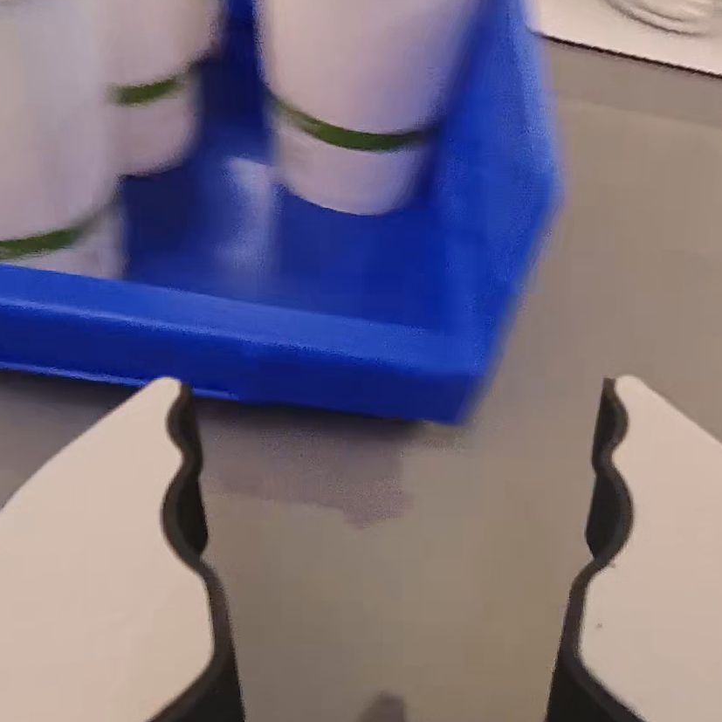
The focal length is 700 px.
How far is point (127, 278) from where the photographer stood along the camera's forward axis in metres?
0.27

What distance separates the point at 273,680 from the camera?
0.587ft

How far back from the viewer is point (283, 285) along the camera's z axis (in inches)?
10.81

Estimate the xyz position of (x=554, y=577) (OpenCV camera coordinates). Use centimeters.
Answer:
(6.0, 6.8, 20.8)

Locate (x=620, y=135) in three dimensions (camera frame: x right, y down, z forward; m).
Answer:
(0.145, -0.122, 0.395)

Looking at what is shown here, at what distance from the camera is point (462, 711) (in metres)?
0.18

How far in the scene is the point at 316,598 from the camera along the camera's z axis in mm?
195

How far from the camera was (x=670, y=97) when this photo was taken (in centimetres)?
43.3

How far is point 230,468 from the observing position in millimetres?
221

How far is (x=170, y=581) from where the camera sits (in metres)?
0.08

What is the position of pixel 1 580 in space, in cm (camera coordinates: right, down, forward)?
(-4.1, 2.6, 8.2)

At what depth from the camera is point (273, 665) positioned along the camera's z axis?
18.1cm
